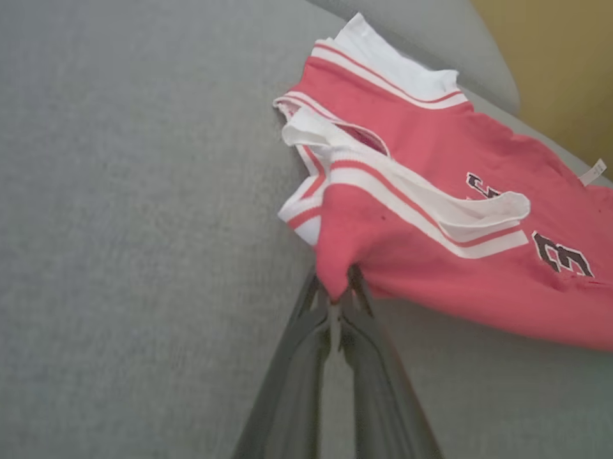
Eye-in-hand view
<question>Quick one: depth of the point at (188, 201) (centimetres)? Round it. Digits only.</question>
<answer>16</answer>
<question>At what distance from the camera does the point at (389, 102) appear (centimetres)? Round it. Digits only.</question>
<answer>26</answer>
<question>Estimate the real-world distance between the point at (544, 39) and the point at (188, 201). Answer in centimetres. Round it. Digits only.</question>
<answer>90</answer>
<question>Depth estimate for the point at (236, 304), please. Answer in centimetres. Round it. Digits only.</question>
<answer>15</answer>
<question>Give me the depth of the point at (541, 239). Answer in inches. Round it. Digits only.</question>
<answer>10</answer>
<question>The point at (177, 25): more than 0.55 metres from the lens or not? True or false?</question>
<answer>false</answer>
